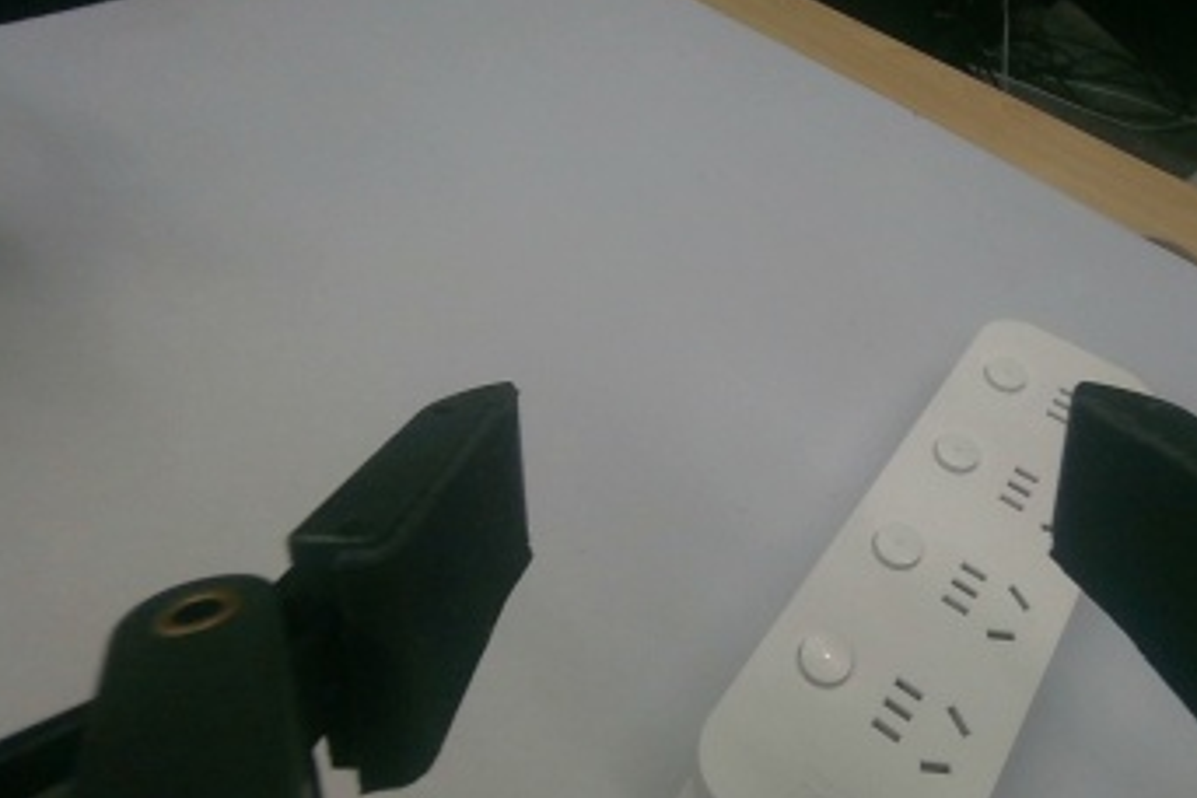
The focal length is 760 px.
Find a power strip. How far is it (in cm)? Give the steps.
Position in the image: (873, 705)
Edges: (832, 550), (1048, 658)
Size in pixels = √((1048 − 832)² + (658 − 550)²) = 241 px
Real size ≈ 6.4 cm
Distance from the camera = focal length × real size / size in pixels = 760 × 6.4 / 241 = 20.2 cm
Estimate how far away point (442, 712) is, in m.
0.072
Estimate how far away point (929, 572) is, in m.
0.220
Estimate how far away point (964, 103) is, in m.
0.452
